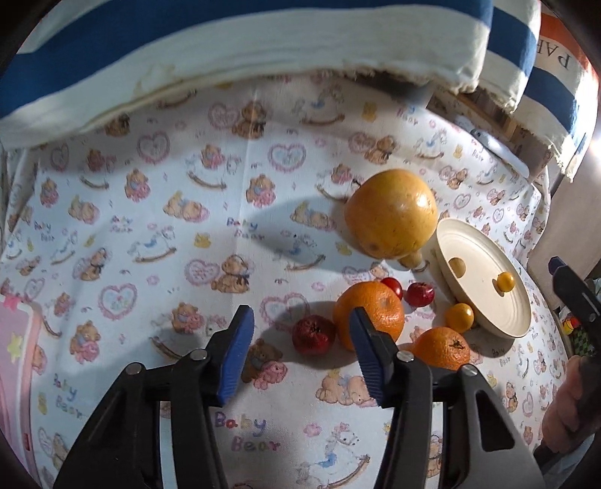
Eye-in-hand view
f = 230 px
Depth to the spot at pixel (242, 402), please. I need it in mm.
That's 112 mm.
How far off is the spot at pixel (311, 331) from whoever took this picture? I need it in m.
Maybe 0.134 m.
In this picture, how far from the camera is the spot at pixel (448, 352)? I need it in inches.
4.7 in, roughly.
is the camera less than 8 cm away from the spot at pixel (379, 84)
nope
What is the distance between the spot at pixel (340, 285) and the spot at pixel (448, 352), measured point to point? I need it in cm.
The distance is about 10.4 cm.
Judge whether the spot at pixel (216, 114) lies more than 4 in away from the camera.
yep
